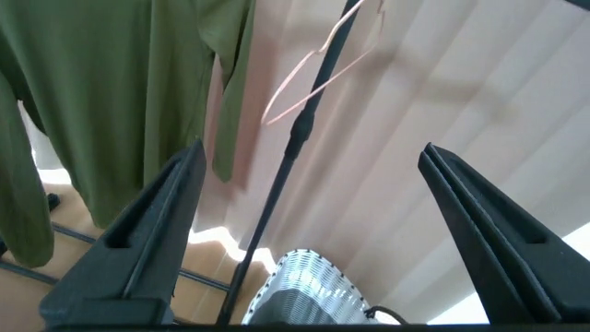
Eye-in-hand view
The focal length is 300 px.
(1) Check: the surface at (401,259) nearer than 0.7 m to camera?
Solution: nope
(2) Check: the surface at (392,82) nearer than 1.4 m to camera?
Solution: yep
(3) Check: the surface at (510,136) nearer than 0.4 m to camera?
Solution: nope
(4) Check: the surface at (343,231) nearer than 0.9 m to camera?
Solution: nope
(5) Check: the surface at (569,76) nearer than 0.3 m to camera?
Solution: nope
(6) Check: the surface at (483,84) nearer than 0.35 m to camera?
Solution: nope
